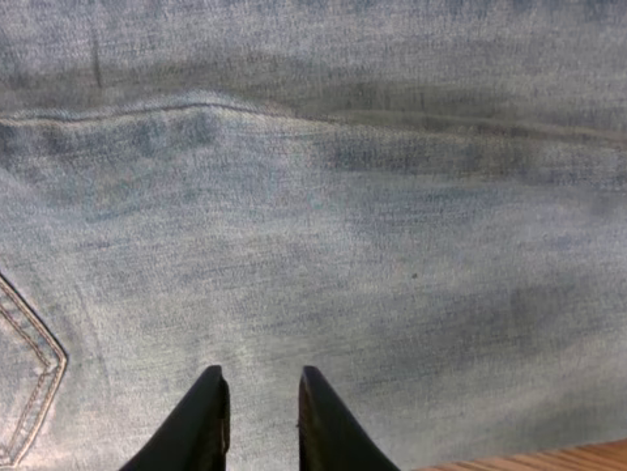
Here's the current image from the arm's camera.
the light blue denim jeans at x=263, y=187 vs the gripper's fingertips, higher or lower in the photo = higher
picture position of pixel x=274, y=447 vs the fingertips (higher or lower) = lower
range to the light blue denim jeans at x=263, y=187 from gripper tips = 9 centimetres
